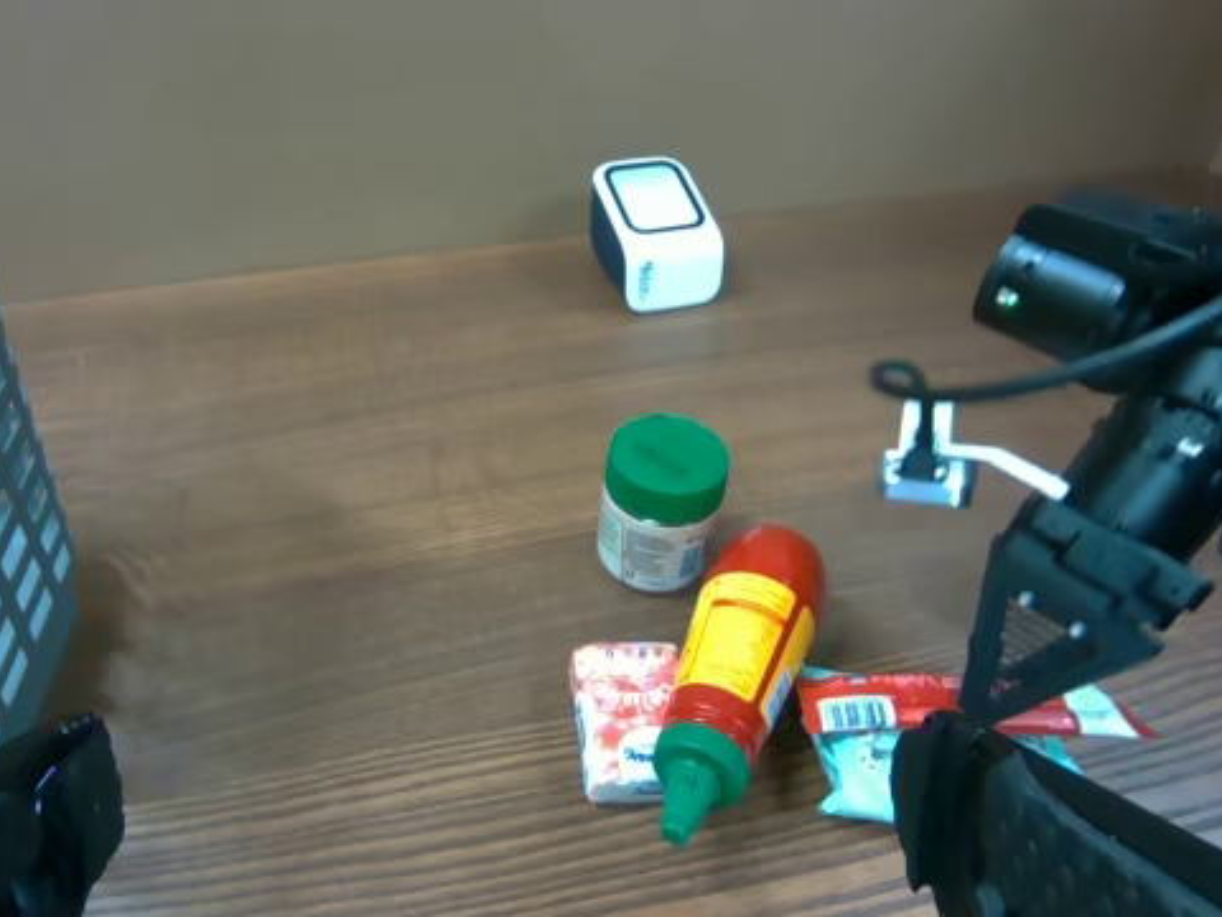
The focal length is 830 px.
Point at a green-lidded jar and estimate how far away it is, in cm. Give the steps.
Position in the image: (665, 454)
Opposite edges: (647, 590), (675, 417)
Size in pixels = √((675 − 647)² + (590 − 417)²) = 175 px
True size ≈ 10.0 cm
Distance from the camera = focal length × true size / size in pixels = 830 × 10.0 / 175 = 47.4 cm
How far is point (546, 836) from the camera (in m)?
0.376
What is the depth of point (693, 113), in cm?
76.5
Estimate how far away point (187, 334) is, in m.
0.681
